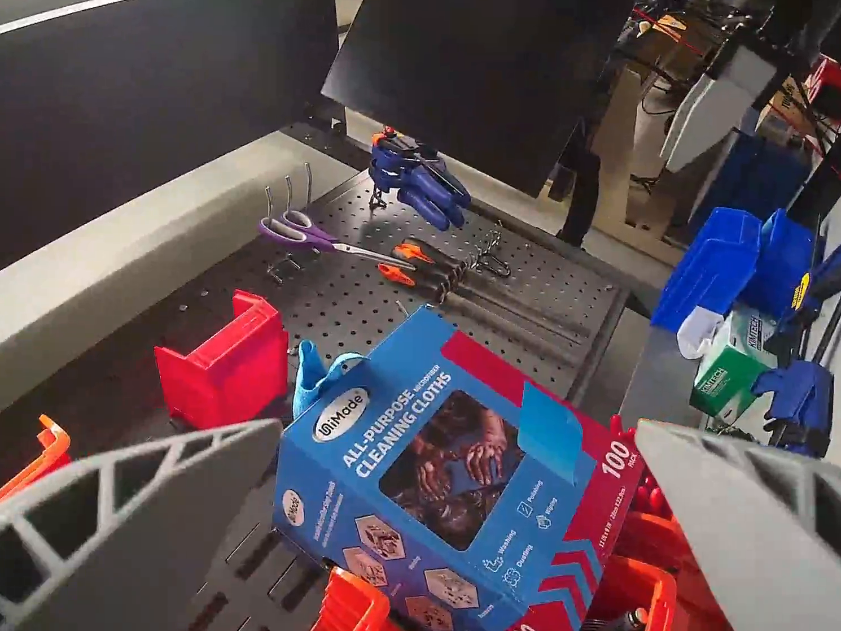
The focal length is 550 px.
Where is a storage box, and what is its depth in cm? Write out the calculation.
Location: (438, 475)
Opposite edges: (315, 402), (597, 585)
Apparent size = √((597 − 315)² + (585 − 402)²) = 336 px
True size ≈ 23.4 cm
Depth = focal length × true size / apparent size = 550 × 23.4 / 336 = 38.3 cm
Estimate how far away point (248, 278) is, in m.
0.744
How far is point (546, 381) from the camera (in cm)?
72.5
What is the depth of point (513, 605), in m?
0.333
